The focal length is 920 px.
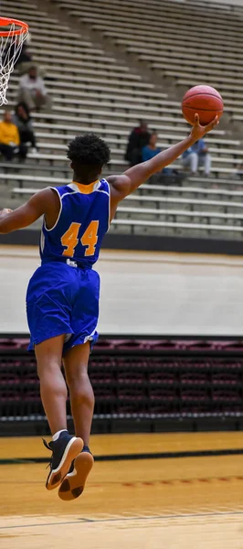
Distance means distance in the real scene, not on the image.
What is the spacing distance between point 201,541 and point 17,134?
9.43 metres

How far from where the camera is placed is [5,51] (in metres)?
10.1

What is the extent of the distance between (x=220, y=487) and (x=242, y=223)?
6.69m

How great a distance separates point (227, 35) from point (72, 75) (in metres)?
5.36

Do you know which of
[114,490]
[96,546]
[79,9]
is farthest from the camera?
[79,9]

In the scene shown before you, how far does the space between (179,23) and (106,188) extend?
16.5 m

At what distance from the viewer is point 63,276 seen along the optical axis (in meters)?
4.84

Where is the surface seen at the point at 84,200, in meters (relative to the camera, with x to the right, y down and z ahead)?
(-0.20, -0.39, 4.89)

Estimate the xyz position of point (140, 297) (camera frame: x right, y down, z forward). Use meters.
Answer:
(0.28, 0.34, 13.66)

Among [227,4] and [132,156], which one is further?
[227,4]

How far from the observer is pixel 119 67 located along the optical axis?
18.3 metres

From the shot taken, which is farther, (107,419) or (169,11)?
(169,11)

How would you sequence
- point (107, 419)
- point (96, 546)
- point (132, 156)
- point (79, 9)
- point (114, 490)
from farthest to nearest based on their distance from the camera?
1. point (79, 9)
2. point (132, 156)
3. point (107, 419)
4. point (114, 490)
5. point (96, 546)

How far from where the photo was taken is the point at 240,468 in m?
8.99

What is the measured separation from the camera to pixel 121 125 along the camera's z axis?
53.1 feet

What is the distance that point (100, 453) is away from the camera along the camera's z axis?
33.1ft

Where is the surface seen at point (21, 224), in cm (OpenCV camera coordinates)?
(-52, -26, 482)

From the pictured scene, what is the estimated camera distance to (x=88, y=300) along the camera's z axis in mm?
4941

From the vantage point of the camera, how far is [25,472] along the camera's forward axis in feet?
28.2

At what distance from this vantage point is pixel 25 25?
24.2ft

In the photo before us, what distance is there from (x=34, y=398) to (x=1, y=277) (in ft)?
6.29

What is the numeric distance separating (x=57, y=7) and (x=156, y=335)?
8.67m

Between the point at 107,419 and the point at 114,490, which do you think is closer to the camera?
the point at 114,490
